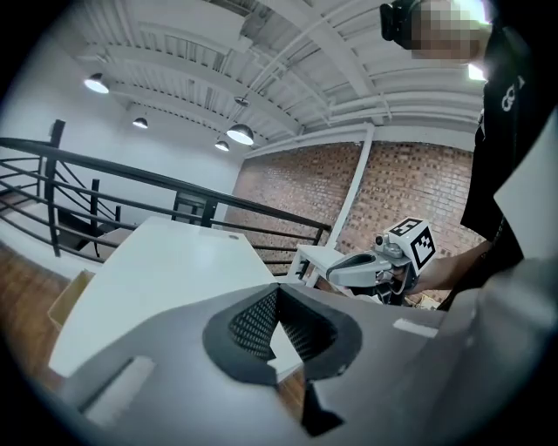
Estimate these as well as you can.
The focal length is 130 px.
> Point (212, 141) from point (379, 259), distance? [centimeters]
596cm
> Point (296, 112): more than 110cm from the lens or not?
Yep
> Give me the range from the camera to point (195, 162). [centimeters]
429cm
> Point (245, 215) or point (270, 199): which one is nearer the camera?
Point (270, 199)
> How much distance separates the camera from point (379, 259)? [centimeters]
17cm
